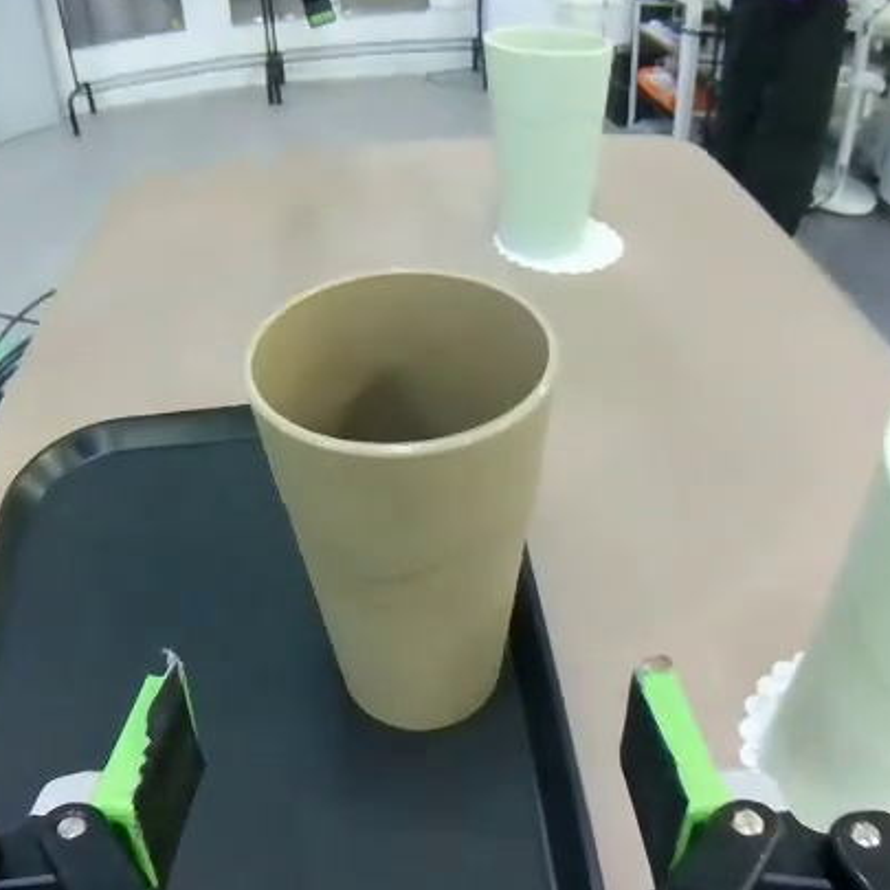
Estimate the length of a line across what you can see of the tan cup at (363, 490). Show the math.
Physical size ≈ 7.5 cm
Edge pixels: (273, 475), (531, 519)
Size in the image = sqrt((531 - 273)^2 + (519 - 475)^2) = 262 px
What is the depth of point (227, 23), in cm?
333.5
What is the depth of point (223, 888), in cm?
25.2
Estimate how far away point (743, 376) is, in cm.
45.1
